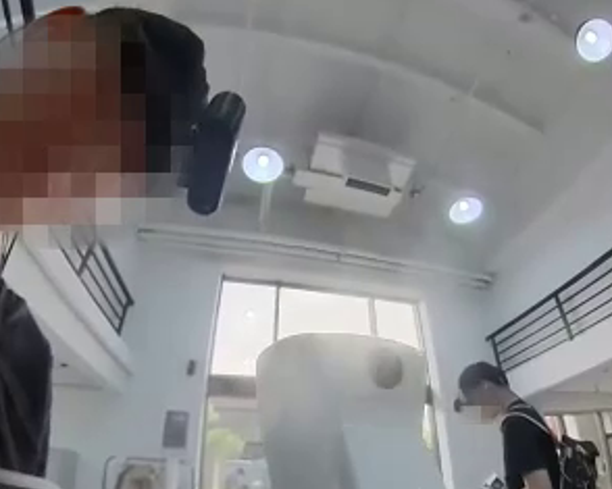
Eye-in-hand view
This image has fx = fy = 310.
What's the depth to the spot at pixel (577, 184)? Roughly 4.74 m.
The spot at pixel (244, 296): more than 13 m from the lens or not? No.
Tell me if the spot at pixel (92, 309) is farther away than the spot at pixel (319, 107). No.
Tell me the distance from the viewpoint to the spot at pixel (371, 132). Roughly 5.85 m.
